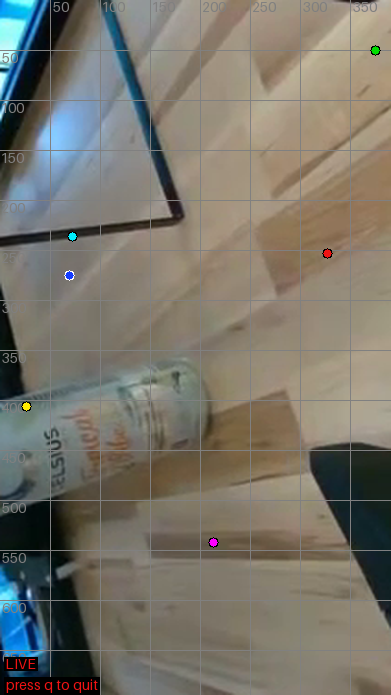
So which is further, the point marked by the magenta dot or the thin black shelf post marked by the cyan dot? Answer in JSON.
{"value": "point marked by the magenta dot"}
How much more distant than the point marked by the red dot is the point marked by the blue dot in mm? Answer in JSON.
{"value_mm": 267}
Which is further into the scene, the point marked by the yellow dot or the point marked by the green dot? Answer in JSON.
{"value": "point marked by the yellow dot"}
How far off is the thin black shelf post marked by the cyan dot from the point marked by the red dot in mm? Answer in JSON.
{"value_mm": 143}
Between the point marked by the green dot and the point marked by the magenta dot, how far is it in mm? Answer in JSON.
{"value_mm": 318}
